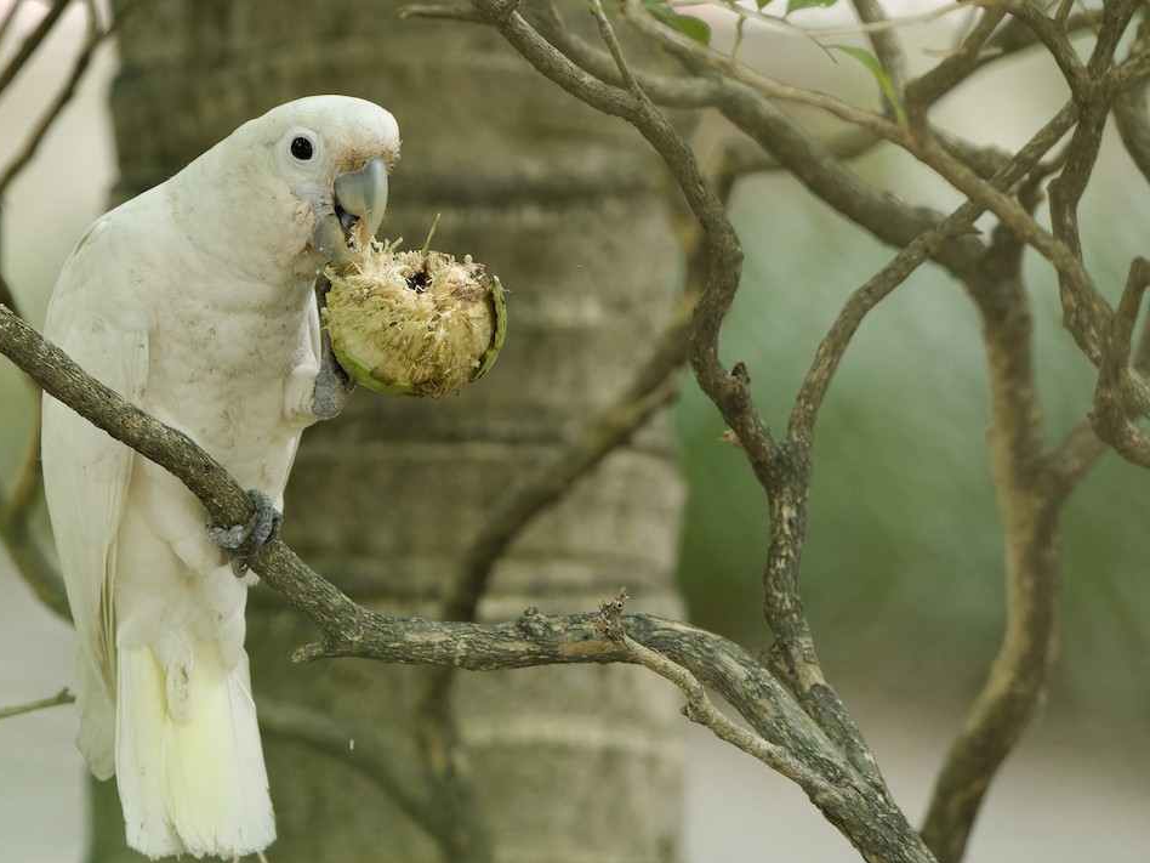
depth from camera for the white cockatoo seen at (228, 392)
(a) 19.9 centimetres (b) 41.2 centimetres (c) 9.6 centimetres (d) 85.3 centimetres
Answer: d
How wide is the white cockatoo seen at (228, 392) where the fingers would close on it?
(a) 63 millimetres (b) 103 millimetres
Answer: b
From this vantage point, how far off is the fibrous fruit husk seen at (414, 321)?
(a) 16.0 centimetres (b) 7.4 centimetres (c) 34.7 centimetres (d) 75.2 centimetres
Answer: d
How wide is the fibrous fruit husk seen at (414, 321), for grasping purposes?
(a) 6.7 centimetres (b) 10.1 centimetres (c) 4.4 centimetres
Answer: a
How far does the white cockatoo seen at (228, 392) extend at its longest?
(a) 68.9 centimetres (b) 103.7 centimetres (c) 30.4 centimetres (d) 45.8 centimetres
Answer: c
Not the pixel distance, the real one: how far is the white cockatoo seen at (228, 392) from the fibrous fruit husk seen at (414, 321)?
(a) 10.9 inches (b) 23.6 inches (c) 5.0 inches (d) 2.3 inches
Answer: c
